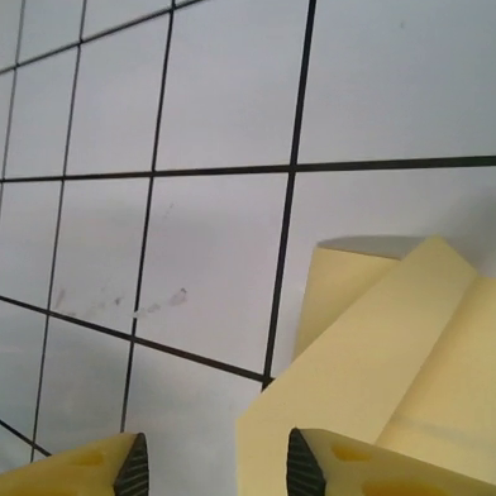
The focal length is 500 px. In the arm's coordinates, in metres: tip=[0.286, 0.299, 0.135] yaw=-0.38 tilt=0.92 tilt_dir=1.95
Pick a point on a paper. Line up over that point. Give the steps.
Paper: at (430, 330)
Spot straight below the gripper: (443, 400)
Gap right in the picture: about 0.001 m
Gap up in the picture: about 0.025 m
Picture right, in the arm's axes = (cos(yaw), sin(yaw)) = (cos(-0.38), sin(-0.38)) = (0.929, -0.371)
Picture up, in the arm's axes = (-sin(yaw), cos(yaw)) = (0.371, 0.929)
Move = gap right * picture right + gap up * picture up = 0.001 * (0.929, -0.371) + 0.025 * (0.371, 0.929) = (0.010, 0.023) m
New position = tip + move = (0.286, 0.299) + (0.010, 0.023) = (0.296, 0.322) m
Distance to move = sqrt(0.010^2 + 0.023^2) = 0.025 m
Lined up before moving (within 0.02 m)? 0.025 >= 0.02, so no
